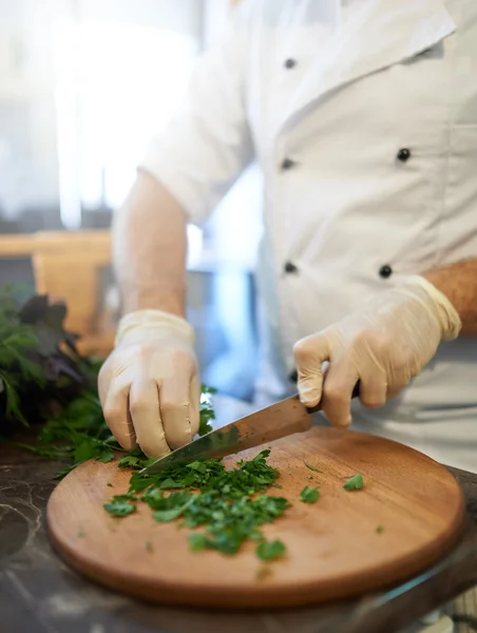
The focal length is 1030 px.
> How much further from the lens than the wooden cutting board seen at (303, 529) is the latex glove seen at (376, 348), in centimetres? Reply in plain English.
by 18.3 centimeters
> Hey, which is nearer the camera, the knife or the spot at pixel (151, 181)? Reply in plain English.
Pretty sure it's the knife.
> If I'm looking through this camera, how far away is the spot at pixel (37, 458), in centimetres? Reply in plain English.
The spot at pixel (37, 458) sits about 97.4 centimeters away.
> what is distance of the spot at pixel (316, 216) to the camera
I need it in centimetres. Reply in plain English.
Its depth is about 110.7 centimeters.
